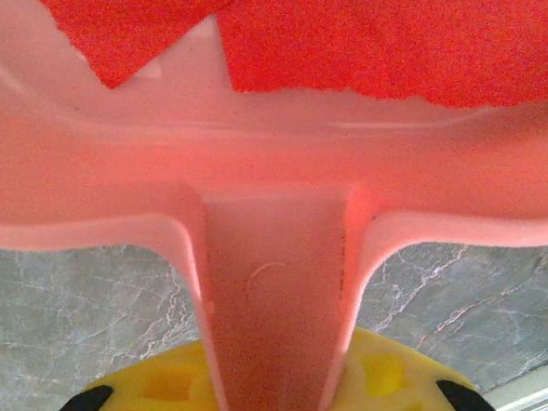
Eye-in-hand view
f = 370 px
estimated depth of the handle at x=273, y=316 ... 6.6 centimeters.
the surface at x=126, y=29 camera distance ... 6.4 centimeters.
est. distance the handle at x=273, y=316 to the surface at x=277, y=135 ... 3.5 centimeters.
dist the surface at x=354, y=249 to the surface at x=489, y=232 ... 1.9 centimeters.
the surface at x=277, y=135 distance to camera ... 7.3 centimeters.
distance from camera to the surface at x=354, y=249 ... 5.6 centimeters.
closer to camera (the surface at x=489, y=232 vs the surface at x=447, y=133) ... The surface at x=489, y=232.
